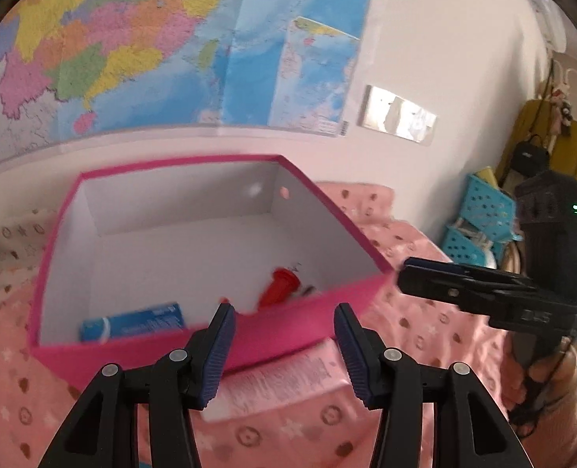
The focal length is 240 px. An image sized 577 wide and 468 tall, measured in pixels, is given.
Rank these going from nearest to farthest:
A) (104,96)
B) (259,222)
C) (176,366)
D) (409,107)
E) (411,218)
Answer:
(176,366) → (104,96) → (259,222) → (409,107) → (411,218)

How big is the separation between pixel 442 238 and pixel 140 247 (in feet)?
3.279

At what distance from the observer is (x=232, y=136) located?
0.331 meters

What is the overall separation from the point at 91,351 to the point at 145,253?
0.210m

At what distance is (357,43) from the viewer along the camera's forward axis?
0.984 ft

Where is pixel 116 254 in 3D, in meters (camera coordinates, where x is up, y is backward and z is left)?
(-0.024, -0.265, 0.230)

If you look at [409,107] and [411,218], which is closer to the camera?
[409,107]

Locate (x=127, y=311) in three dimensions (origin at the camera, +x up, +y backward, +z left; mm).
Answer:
(-82, -212, 175)

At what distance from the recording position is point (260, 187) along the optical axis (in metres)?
0.368

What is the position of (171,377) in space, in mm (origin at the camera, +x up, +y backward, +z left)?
(-46, -62, 38)

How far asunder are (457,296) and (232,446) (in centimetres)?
20.2

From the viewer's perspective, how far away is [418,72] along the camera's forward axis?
1.225 ft

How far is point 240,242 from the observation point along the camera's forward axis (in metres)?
0.338

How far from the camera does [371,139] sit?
43.6cm

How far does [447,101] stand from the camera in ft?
1.473

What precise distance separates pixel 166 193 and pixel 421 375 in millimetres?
335

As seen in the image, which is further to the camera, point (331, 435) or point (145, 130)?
point (145, 130)

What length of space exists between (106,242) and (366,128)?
47.8 centimetres

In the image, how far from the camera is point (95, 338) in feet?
0.498

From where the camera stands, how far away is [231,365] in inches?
6.88

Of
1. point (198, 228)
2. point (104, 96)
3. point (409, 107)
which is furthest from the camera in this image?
point (409, 107)

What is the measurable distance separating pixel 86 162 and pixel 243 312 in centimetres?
30.3
